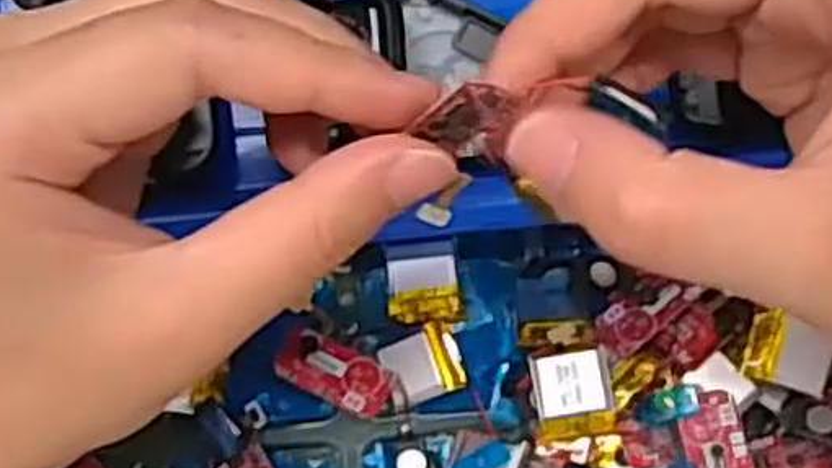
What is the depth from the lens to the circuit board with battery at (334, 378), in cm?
28.9
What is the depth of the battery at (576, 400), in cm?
28.0
